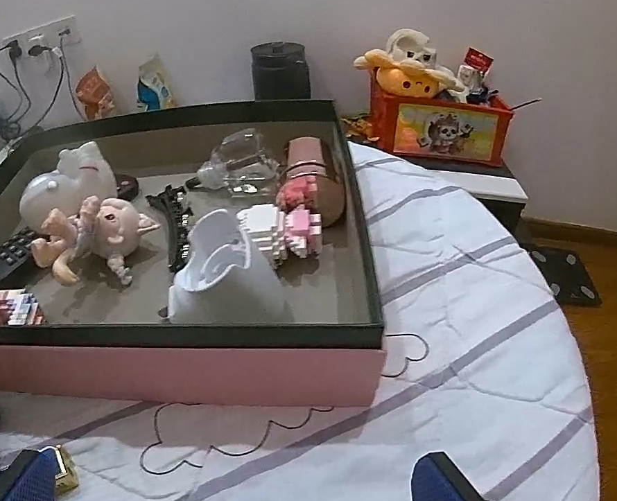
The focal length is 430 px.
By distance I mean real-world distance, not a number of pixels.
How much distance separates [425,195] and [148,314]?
0.725 ft

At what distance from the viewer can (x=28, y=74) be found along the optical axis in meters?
0.991

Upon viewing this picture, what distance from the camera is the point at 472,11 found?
0.965m

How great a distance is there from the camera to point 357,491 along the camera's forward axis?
16.5 cm

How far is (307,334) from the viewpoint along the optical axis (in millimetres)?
165

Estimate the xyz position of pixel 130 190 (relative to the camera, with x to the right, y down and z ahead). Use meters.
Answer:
(-0.139, -0.052, 0.321)

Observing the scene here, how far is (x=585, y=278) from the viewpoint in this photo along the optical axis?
129.3cm

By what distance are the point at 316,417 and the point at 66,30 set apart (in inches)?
47.71

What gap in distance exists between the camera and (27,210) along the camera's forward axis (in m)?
0.240

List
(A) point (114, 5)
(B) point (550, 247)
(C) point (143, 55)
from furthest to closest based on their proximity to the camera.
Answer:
(B) point (550, 247) → (C) point (143, 55) → (A) point (114, 5)

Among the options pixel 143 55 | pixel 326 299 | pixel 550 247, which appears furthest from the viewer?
pixel 550 247

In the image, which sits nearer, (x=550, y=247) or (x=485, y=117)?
(x=485, y=117)

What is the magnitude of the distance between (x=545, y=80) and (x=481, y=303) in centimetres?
117.4

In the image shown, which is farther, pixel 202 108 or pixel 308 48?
pixel 308 48

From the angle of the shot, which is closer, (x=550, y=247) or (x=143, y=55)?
(x=143, y=55)

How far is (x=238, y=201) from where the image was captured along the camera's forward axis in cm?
31.8

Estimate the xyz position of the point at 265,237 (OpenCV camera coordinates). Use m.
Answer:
(-0.024, -0.008, 0.249)

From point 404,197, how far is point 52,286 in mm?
263

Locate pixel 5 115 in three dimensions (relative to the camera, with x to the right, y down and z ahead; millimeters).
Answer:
(-905, -482, 1056)

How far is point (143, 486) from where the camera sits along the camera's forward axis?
0.529 feet

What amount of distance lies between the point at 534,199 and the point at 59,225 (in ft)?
4.887

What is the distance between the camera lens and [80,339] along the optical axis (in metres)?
0.162

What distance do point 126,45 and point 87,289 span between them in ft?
3.333
